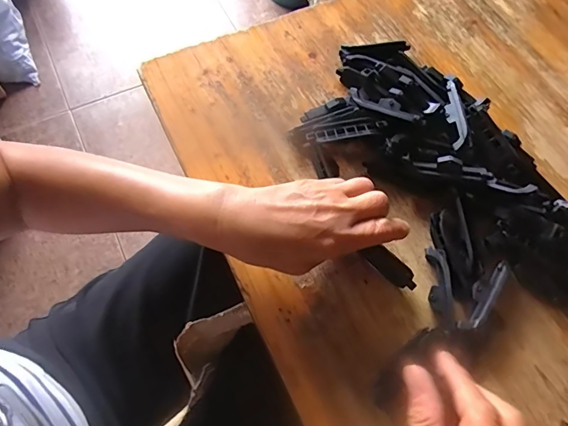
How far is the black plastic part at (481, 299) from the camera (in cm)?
32.9
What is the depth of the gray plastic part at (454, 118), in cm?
38.6
